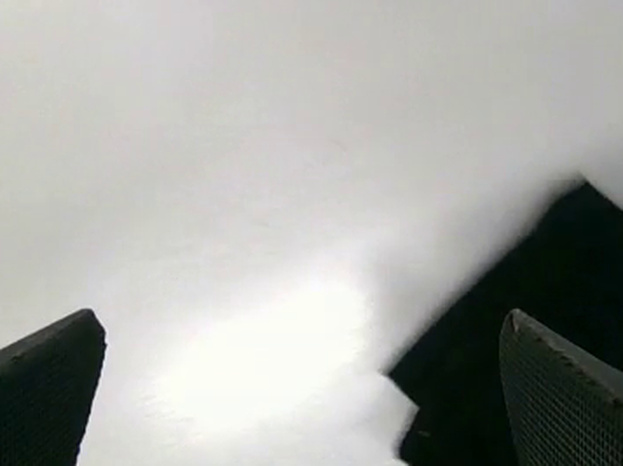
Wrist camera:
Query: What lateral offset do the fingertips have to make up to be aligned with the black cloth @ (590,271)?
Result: 154 millimeters to the right
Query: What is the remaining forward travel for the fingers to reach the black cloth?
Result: about 150 millimeters
